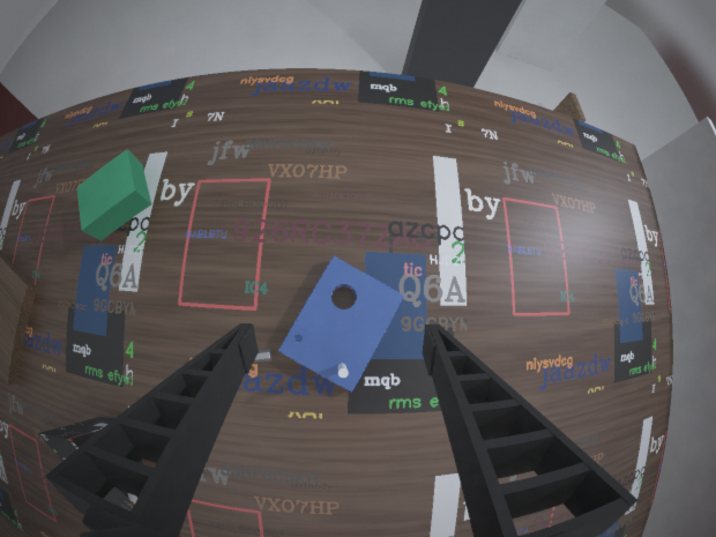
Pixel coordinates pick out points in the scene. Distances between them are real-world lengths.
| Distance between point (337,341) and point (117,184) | 23.7 centimeters |
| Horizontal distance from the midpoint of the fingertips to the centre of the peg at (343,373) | 2.1 centimeters |
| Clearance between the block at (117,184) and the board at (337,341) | 17.6 centimeters |
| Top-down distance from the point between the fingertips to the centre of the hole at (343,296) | 3.1 centimeters |
